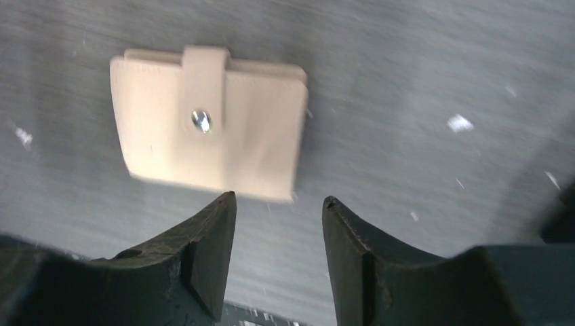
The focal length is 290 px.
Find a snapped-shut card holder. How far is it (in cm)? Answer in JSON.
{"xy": [210, 108], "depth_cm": 15.2}
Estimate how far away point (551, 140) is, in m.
0.16
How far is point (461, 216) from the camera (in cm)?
18.3
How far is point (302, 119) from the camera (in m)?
0.16
